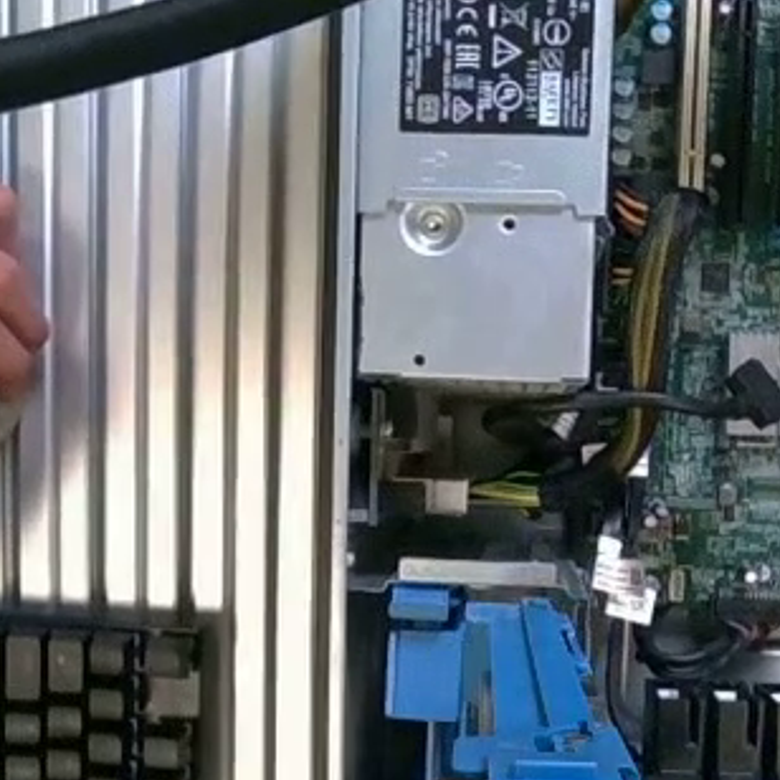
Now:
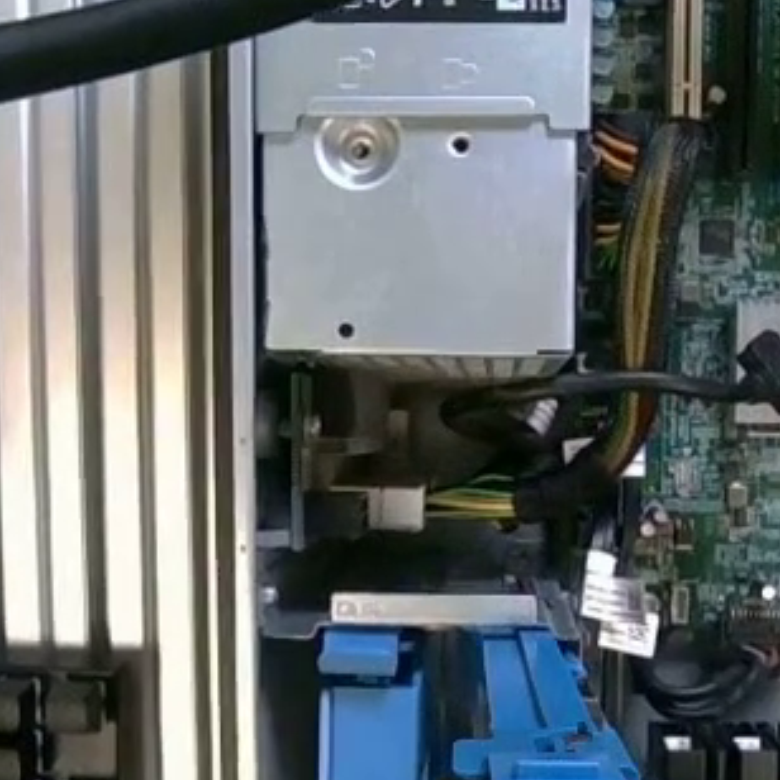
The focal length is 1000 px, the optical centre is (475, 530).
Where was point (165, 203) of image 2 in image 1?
[254, 238]
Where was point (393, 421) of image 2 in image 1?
[441, 425]
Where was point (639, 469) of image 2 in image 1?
[643, 471]
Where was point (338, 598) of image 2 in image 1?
[404, 562]
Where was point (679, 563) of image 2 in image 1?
[677, 551]
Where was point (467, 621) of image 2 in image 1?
[502, 582]
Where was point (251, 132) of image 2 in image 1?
[354, 211]
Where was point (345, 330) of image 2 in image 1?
[419, 360]
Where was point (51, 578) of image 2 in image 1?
[147, 551]
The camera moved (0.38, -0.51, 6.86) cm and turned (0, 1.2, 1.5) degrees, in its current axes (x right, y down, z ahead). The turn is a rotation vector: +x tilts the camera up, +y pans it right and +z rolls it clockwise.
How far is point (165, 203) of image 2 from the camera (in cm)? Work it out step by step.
In image 1: (254, 238)
Lens distortion: small
With the camera's turn undone = (254, 238) rotated by (0, -1.2, -1.5) degrees = (224, 243)
Disparity in x = 224 - 165 = 59 px
Pixels from centre = 224 - 475 = -251 px
Depth = (focal length * move right - pixels from centre * move ahead) / disparity = (1000 * 0.38 - (-251) * 6.86) / 59 = (380 - (-1721.86)) / 59 = 2101.86 / 59 = 35.6 cm
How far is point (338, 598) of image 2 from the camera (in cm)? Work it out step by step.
In image 1: (404, 562)
Lens distortion: small
With the camera's turn undone = (404, 562) rotated by (0, -1.2, -1.5) degrees = (384, 564)
Disparity in x = 384 - 338 = 46 px
Pixels from centre = 384 - 475 = -91 px
Depth = (focal length * move right - pixels from centre * move ahead) / disparity = (1000 * 0.38 - (-91) * 6.86) / 46 = (380 - (-624.26)) / 46 = 1004.26 / 46 = 21.8 cm
